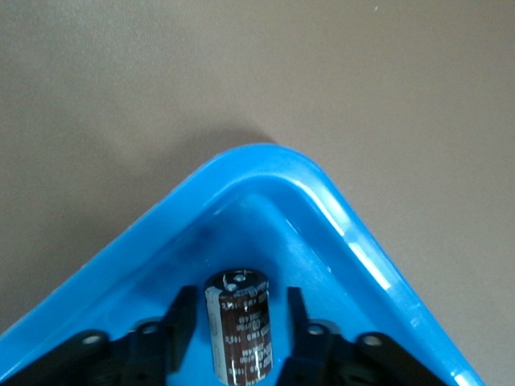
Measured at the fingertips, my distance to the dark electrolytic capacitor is 3.1 centimetres.
